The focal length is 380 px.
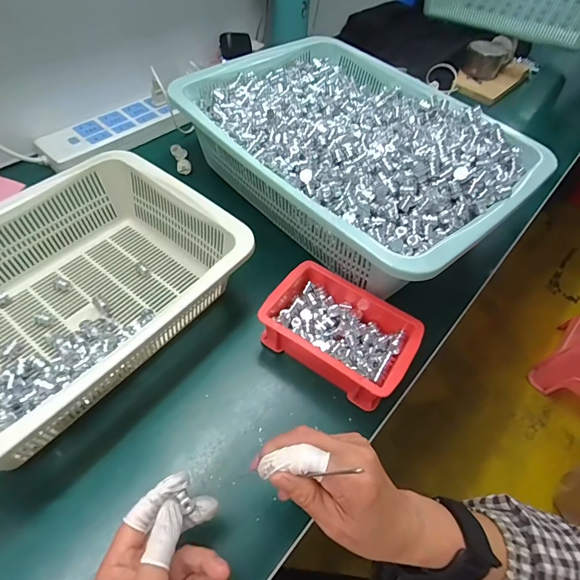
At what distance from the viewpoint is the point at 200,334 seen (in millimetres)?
433

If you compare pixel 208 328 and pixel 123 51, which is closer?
pixel 208 328

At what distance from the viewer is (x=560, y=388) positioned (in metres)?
1.263

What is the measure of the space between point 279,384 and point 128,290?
0.685 feet

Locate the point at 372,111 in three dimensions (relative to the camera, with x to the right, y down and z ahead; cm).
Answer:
(12.7, -27.5, 58.0)

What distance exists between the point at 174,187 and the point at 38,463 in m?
0.302

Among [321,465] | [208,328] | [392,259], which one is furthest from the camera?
[208,328]

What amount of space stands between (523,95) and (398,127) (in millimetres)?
759

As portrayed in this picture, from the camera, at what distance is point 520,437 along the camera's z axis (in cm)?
121.7

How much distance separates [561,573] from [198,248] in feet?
1.458

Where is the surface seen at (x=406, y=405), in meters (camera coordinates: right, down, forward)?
(0.399, 0.395, 1.291)

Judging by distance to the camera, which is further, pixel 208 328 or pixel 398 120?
pixel 398 120

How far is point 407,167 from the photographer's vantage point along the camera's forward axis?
42.8cm

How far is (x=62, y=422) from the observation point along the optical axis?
33.3 cm

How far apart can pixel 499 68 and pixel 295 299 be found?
0.826m

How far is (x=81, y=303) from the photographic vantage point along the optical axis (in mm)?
424

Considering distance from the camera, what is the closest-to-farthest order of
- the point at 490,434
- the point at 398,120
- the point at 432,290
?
the point at 432,290, the point at 398,120, the point at 490,434

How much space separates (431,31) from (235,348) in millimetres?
955

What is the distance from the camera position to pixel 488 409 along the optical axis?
1.241 meters

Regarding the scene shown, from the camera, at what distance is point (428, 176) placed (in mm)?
412

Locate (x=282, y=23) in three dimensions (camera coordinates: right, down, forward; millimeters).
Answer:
(-15, -500, 706)

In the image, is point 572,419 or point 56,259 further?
point 572,419

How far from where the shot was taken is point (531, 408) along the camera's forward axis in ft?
4.141
